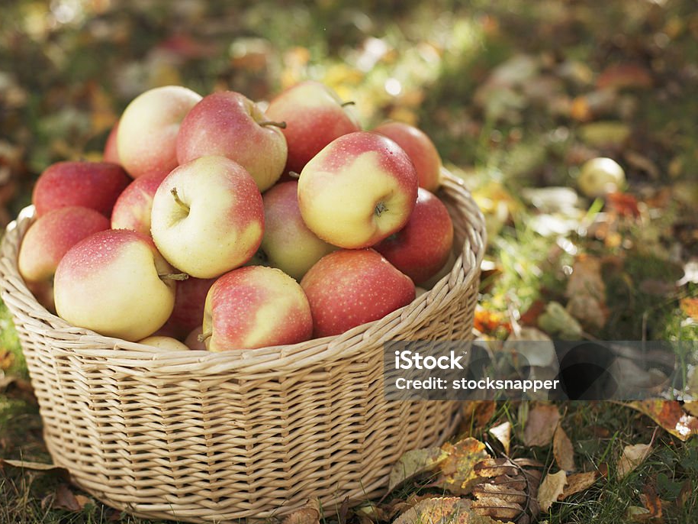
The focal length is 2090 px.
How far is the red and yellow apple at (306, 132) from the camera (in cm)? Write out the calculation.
Endpoints: (286, 168), (356, 119)
Real span: about 5.8 cm
Span in the image = sqrt((356 - 286)^2 + (168 - 119)^2) = 85 px
Distance from the camera = focal length * real span / span in the image = 2090 * 5.8 / 85 = 142.6 cm
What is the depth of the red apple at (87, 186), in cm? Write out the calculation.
Endpoints: (35, 183), (128, 185)
Real span: about 6.3 cm
Span in the image = sqrt((128 - 35)^2 + (185 - 183)^2) = 93 px
Distance from the camera = focal length * real span / span in the image = 2090 * 6.3 / 93 = 141.6 cm
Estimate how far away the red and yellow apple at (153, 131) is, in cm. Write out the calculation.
Endpoints: (170, 85), (135, 178)
Real span: about 6.7 cm
Span in the image = sqrt((170 - 135)^2 + (178 - 85)^2) = 99 px
Distance from the camera = focal length * real span / span in the image = 2090 * 6.7 / 99 = 141.4 cm
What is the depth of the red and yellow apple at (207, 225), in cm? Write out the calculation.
Endpoints: (208, 155), (208, 279)
Real span: about 7.8 cm
Span in the image = 279 - 155 = 124 px
Distance from the camera = focal length * real span / span in the image = 2090 * 7.8 / 124 = 131.5 cm
